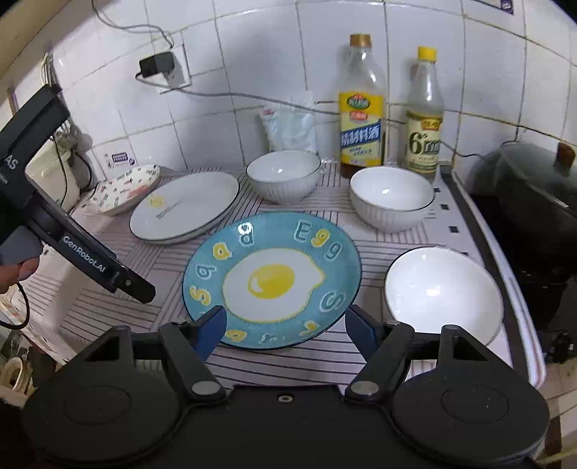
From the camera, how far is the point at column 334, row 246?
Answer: 0.306 metres
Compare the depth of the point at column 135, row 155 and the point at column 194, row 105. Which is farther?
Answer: the point at column 135, row 155
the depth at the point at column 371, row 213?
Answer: 0.312 metres
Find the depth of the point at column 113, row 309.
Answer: 0.314 metres
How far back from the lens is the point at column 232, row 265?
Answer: 0.333 metres
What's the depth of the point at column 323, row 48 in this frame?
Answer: 0.370 metres
